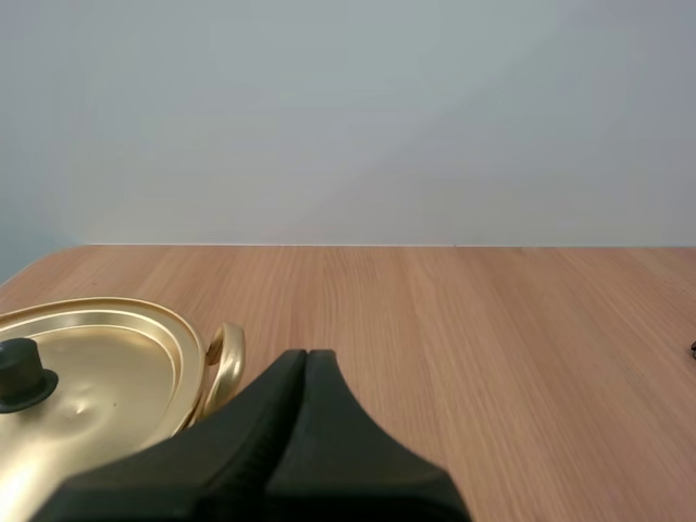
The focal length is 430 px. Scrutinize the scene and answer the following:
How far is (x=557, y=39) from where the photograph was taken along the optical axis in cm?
39.6

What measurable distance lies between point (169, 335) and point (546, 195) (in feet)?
1.35

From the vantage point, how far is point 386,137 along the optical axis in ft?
1.44

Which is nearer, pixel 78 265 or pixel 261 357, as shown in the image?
pixel 261 357

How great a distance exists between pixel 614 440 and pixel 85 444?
0.979ft

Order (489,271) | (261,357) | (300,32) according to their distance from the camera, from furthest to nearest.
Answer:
1. (489,271)
2. (300,32)
3. (261,357)

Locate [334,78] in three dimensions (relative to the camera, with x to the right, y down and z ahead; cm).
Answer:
(-2.1, -17.6, 40.9)

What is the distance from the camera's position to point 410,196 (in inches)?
18.59

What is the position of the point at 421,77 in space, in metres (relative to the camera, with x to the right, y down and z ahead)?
(0.064, -0.178, 0.411)

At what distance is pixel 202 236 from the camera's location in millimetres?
494

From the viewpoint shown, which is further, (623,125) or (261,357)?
(623,125)

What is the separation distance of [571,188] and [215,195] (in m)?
0.40

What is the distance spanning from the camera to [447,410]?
0.29 m

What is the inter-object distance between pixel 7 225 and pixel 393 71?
471 mm

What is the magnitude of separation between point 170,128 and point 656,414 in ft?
1.59

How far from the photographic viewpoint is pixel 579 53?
402 mm

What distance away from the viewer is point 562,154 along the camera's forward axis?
1.478 ft

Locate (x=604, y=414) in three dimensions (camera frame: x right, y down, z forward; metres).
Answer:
(0.168, 0.105, 0.283)

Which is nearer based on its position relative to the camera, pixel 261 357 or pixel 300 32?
pixel 261 357

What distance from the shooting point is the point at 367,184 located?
0.47 meters

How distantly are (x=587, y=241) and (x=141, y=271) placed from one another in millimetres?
508

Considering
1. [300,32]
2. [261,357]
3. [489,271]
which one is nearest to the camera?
[261,357]

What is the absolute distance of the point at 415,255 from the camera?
0.48 m
